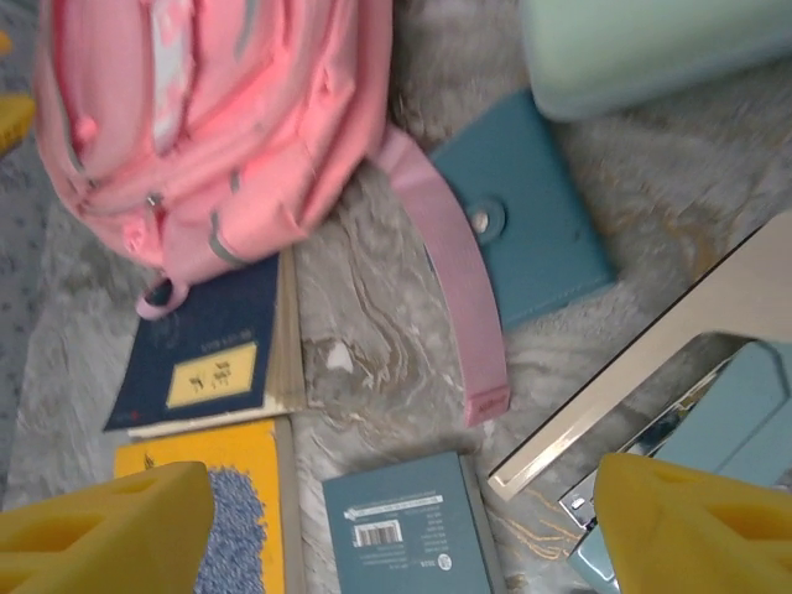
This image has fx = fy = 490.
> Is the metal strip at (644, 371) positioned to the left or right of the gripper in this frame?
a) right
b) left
a
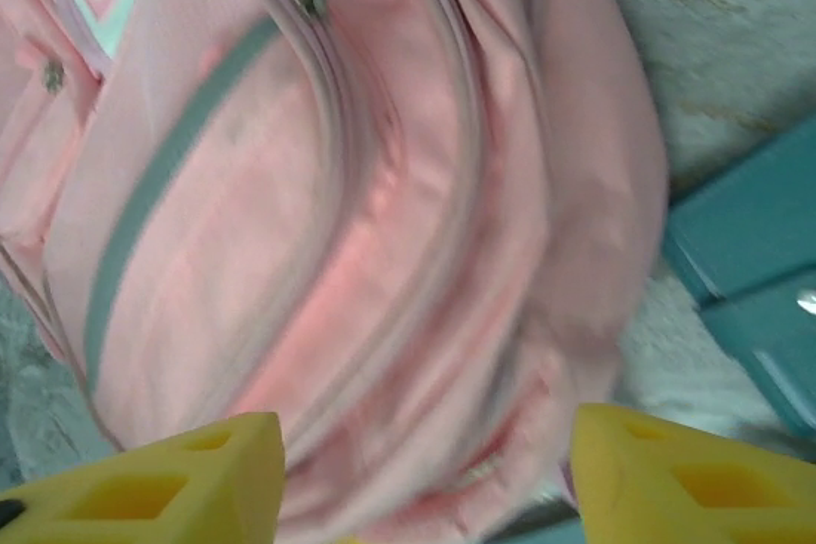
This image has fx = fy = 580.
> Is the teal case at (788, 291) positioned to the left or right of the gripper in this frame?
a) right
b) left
a
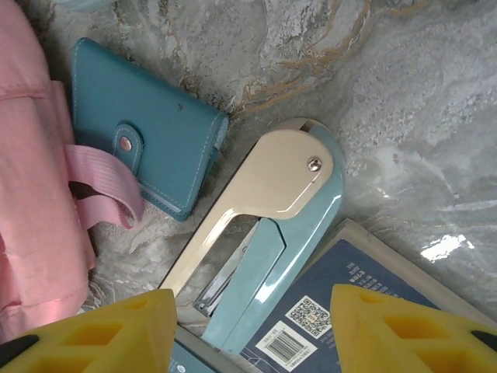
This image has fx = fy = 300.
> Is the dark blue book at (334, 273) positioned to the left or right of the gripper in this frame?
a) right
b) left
a
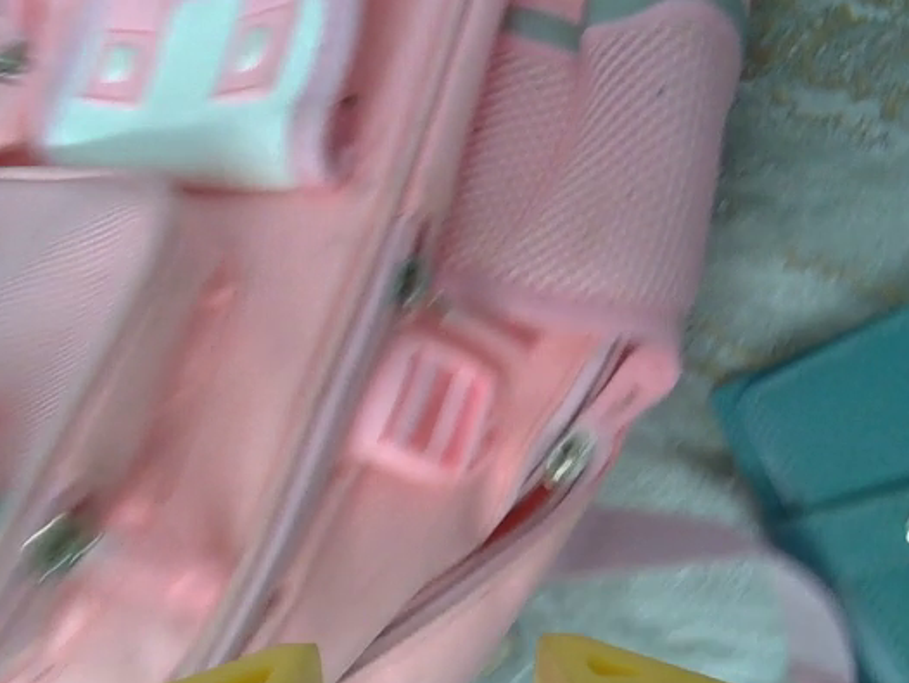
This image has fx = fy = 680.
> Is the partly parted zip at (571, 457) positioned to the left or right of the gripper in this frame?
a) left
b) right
b
